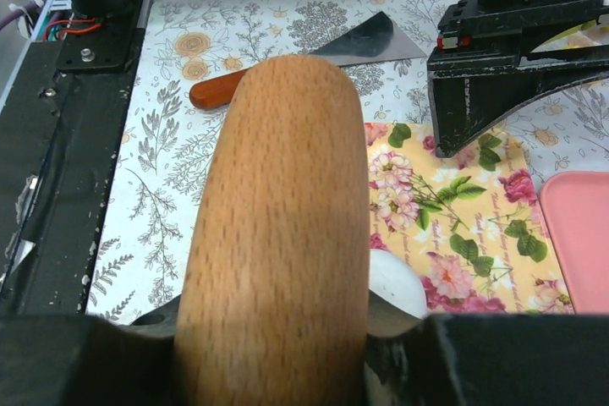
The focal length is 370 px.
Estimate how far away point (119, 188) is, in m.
0.31
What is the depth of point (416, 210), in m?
0.29
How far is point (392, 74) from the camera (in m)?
0.36
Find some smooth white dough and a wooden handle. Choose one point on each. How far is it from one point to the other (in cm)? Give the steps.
Smooth white dough: at (395, 283), depth ≈ 22.4 cm
Wooden handle: at (271, 329), depth ≈ 5.9 cm
Gap across the image ≈ 7.7 cm
Depth gap = 22.4 − 5.9 = 16.5 cm
Straight-line distance = √(gap across the image² + depth gap²) = √(7.7² + 16.5²) = 18.2 cm
